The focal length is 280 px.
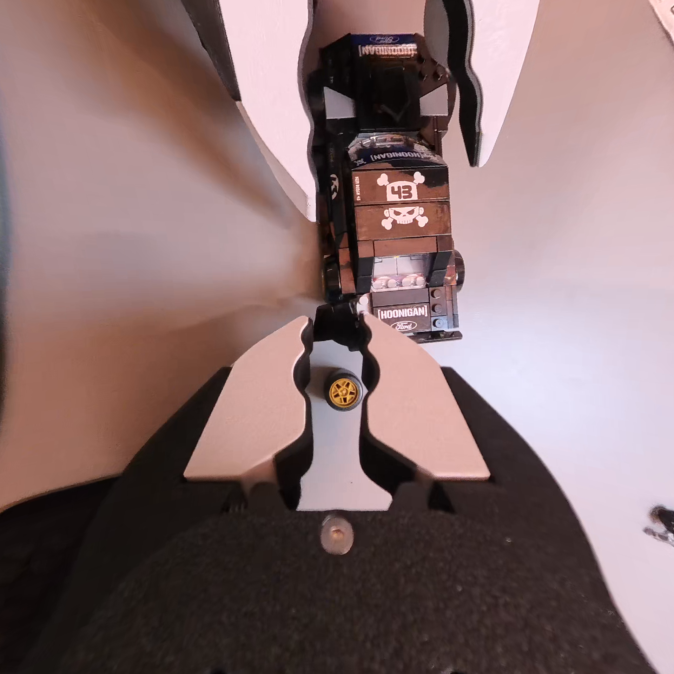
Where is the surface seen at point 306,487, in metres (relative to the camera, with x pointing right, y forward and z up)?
(-0.020, 0.187, -0.099)

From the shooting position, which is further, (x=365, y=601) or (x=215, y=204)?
(x=215, y=204)

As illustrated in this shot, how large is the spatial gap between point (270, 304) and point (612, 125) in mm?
246

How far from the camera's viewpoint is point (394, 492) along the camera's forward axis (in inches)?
2.87

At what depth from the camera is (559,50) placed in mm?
175

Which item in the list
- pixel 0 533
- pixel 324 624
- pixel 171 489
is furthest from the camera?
pixel 0 533

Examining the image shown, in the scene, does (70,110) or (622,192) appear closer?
(70,110)

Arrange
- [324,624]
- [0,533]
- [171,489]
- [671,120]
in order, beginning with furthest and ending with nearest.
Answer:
[671,120], [0,533], [171,489], [324,624]

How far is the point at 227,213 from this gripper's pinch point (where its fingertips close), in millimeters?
98

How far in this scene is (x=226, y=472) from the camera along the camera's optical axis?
0.208ft

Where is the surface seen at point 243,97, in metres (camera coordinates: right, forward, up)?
(-0.033, 0.099, 0.084)

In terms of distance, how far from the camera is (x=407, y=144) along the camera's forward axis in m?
0.146

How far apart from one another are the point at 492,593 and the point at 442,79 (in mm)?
204

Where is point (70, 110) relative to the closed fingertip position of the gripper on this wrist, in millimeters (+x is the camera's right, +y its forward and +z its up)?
(-152, 17, 121)

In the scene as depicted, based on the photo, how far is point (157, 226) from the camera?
6.66 inches

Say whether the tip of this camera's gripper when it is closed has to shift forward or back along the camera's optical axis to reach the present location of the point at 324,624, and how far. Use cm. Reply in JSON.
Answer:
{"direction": "back", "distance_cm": 10.4}

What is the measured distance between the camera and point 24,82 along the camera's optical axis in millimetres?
159

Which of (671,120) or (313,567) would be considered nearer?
(313,567)

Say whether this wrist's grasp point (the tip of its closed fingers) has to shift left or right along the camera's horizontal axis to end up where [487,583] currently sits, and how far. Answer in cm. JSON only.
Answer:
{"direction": "right", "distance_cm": 2.3}

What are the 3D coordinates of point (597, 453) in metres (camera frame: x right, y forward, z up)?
(0.182, 0.198, -0.082)

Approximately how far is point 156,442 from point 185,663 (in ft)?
0.147

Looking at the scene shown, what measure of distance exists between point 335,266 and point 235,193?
3.09 inches

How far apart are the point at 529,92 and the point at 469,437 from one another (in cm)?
22.4

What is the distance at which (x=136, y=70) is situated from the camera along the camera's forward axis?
0.162 metres

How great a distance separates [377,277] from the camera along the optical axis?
0.504 feet

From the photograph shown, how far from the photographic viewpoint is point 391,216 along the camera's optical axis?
0.137m
